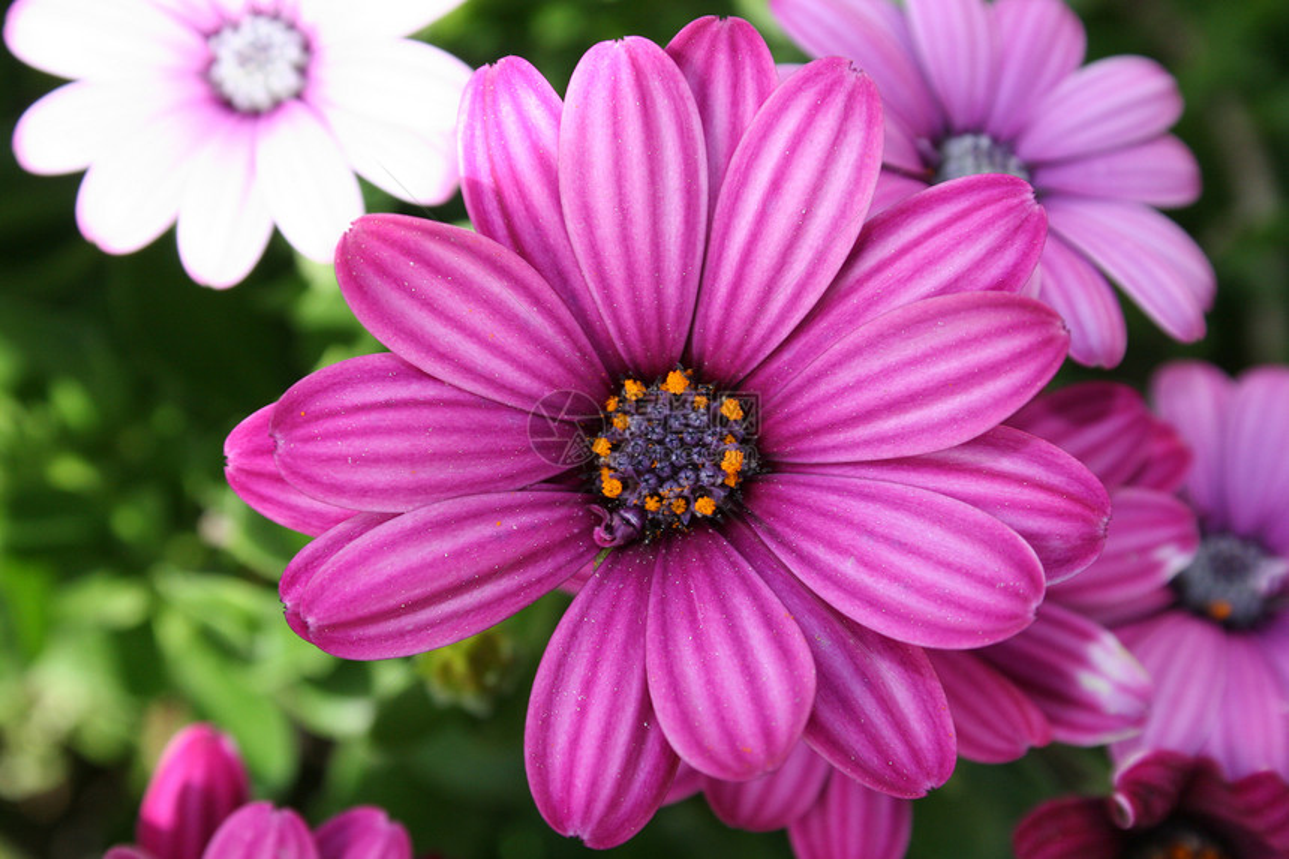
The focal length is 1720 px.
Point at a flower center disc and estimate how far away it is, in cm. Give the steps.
Pixel: (670, 457)
Edge pixels: (595, 529), (748, 395)
Apparent size = √((748 - 595)² + (529 - 395)²) = 203 px
Actual size ≈ 1.4 cm
Depth = focal length · actual size / apparent size = 1720 · 1.4 / 203 = 11.9 cm
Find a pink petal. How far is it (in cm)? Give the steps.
Pixel: (637, 197)
Edge pixels: (619, 41), (652, 374)
Apparent size = √((652 - 619)² + (374 - 41)²) = 335 px
Actual size ≈ 2.1 cm
Depth = focal length · actual size / apparent size = 1720 · 2.1 / 335 = 10.8 cm
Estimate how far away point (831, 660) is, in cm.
11.0
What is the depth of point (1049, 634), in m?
0.13
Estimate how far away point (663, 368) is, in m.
0.12
